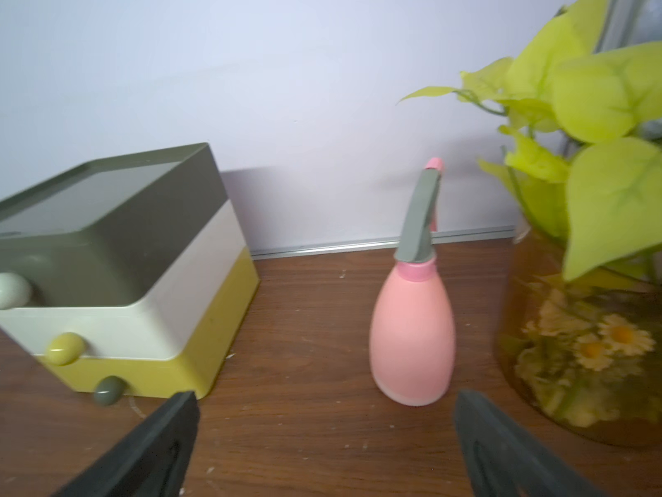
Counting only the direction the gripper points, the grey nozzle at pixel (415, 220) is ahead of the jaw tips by 127 mm.
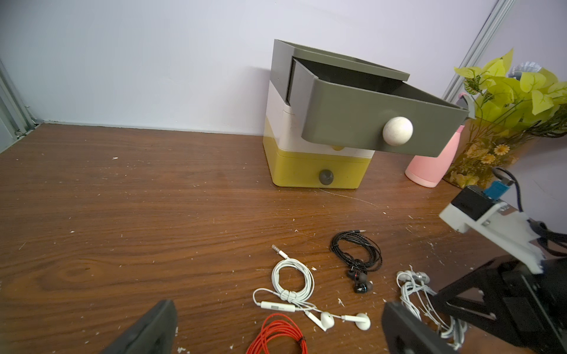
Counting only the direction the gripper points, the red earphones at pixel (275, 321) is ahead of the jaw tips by 63 mm.
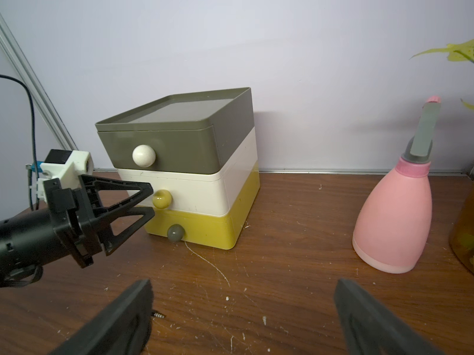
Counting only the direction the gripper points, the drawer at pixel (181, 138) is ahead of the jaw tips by 190 mm.
